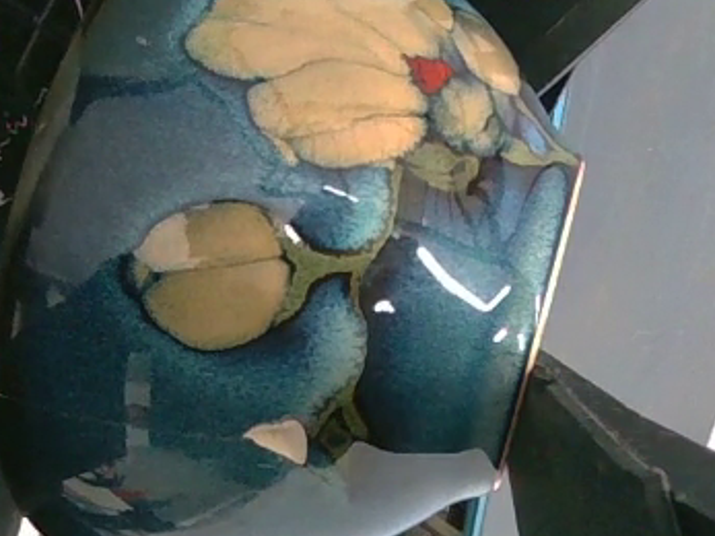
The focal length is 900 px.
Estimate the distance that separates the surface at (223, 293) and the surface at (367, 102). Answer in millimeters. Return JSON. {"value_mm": 32}
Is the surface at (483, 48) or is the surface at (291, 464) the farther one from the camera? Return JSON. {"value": "surface at (483, 48)"}
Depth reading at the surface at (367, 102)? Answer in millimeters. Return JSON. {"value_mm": 116}
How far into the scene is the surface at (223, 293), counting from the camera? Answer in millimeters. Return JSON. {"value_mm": 107}
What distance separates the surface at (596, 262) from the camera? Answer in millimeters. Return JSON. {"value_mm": 353}
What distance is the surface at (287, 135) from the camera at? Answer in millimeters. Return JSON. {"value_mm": 111}
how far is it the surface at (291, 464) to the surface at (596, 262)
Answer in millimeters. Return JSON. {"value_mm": 261}
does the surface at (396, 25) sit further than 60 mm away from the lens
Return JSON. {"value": true}
